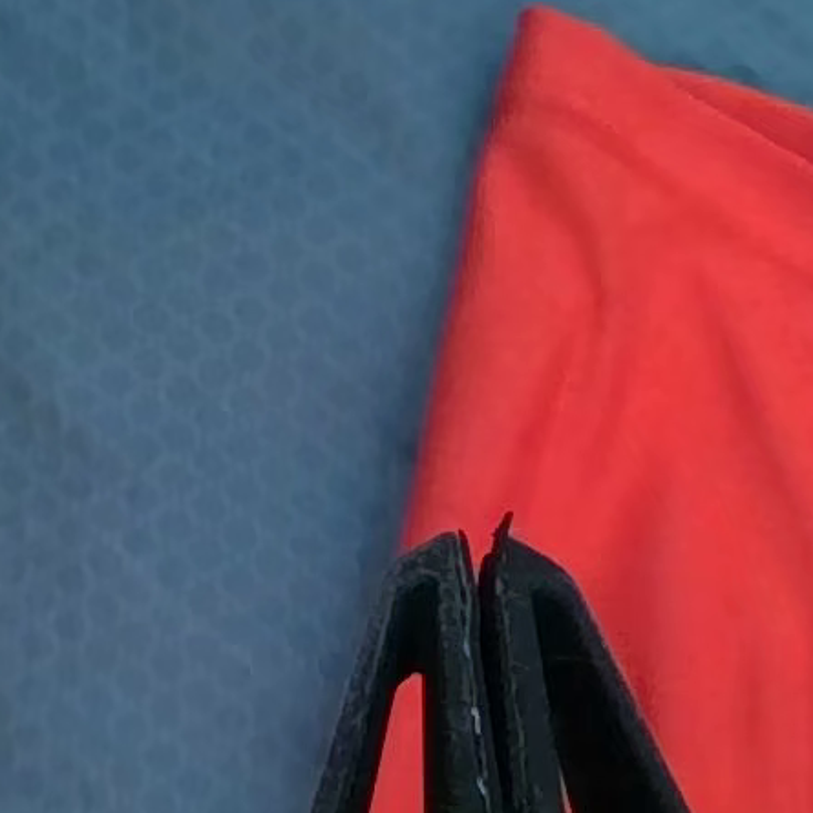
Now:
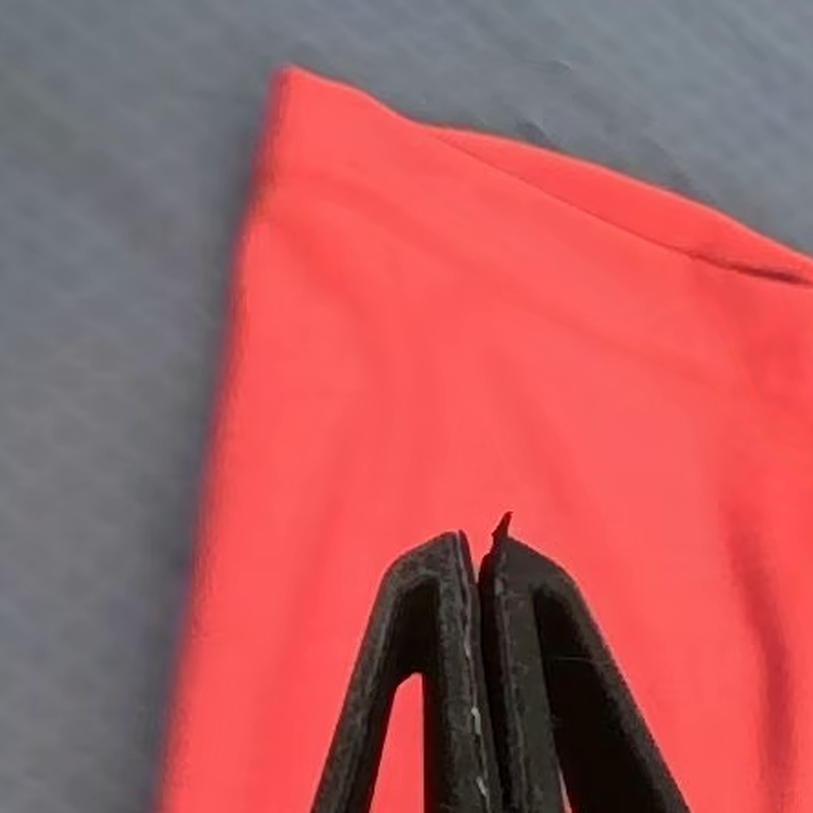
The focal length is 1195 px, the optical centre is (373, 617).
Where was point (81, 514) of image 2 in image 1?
[320, 397]
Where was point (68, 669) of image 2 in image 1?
[300, 532]
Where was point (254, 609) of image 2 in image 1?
[469, 490]
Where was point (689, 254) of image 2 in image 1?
out of view
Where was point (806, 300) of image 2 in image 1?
out of view
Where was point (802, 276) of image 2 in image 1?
out of view
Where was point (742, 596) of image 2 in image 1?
out of view
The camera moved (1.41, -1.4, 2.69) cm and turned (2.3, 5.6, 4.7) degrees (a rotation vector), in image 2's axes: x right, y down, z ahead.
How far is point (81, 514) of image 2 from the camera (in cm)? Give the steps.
In image 1: (320, 397)
Lens distortion: small
Corrected for the turn = (320, 397) rotated by (-2.3, -5.6, -4.7) degrees = (187, 454)
Parallax in x = 187 - 81 = 106 px
Pixels from centre = 187 - 373 = -186 px
Depth = (focal length * move right - pixels from centre * move ahead) / parallax = (1195 * 1.41 - (-186) * 2.69) / 106 = (1684.95 - (-500.34)) / 106 = 2185.29 / 106 = 20.6 cm
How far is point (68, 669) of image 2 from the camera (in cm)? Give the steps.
In image 1: (300, 532)
Lens distortion: small
Corrected for the turn = (300, 532) rotated by (-2.3, -5.6, -4.7) degrees = (177, 591)
Parallax in x = 177 - 68 = 109 px
Pixels from centre = 177 - 373 = -196 px
Depth = (focal length * move right - pixels from centre * move ahead) / parallax = (1195 * 1.41 - (-196) * 2.69) / 109 = (1684.95 - (-527.24)) / 109 = 2212.19 / 109 = 20.3 cm
